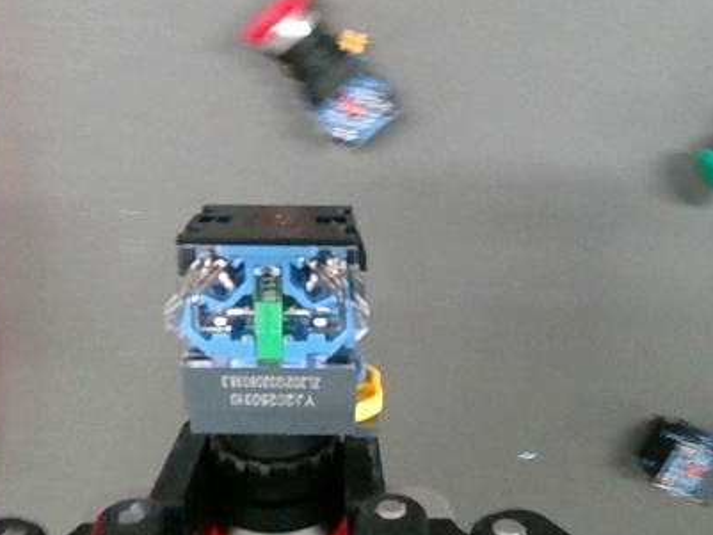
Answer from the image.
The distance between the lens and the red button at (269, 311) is 12.3 cm.
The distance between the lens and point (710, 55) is 35.6 cm.
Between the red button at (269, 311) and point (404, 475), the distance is 34.0 cm.
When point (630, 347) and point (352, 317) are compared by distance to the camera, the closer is point (352, 317).
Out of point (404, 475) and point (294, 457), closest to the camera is point (294, 457).
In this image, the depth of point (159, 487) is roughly 13.1 cm.
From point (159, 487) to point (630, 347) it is 34.6 cm.
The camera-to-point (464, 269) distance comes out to 39.0 cm.
